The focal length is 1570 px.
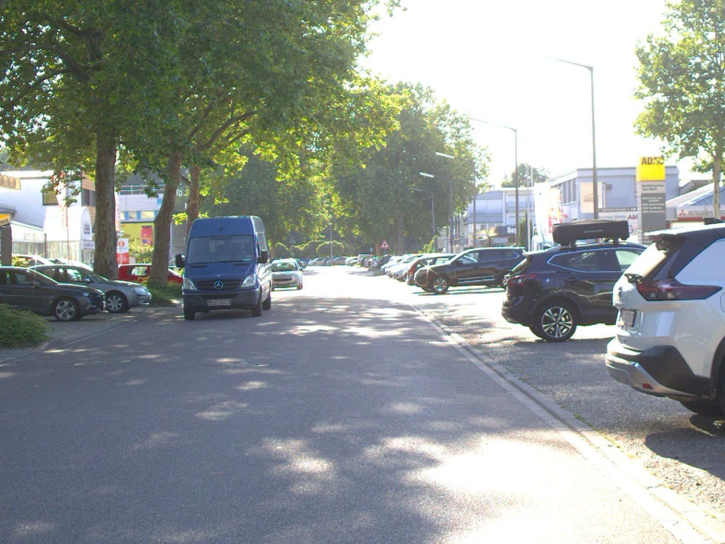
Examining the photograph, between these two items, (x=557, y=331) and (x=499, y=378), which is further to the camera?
(x=557, y=331)

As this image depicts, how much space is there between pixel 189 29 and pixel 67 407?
1626cm

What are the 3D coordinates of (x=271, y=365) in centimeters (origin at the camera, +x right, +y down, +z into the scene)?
(-122, 123, 2093)

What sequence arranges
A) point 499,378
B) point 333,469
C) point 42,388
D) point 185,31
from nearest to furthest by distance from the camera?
point 333,469 < point 42,388 < point 499,378 < point 185,31

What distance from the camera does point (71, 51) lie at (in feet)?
165

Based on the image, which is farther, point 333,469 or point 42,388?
point 42,388

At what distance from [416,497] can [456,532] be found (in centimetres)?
116

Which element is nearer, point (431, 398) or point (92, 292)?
point (431, 398)

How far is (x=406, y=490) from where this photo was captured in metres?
9.45

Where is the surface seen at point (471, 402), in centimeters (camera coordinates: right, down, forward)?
(107, 127, 1546)

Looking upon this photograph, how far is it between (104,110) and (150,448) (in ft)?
159

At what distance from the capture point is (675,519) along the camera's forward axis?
8504mm

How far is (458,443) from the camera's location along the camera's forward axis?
11.9 meters

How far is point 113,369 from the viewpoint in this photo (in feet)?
69.2

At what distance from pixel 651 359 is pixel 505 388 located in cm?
489

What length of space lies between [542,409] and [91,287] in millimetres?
27249

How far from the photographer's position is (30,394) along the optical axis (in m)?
17.0

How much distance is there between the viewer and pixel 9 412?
14.7m

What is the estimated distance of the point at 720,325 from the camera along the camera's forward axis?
12.0 meters

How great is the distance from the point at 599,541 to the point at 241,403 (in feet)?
25.1

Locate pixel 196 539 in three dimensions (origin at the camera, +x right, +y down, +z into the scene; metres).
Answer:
(-0.82, 1.31, 7.76)

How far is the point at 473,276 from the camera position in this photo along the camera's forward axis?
6082 cm

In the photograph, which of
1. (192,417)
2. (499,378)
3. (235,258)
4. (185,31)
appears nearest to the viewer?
(192,417)
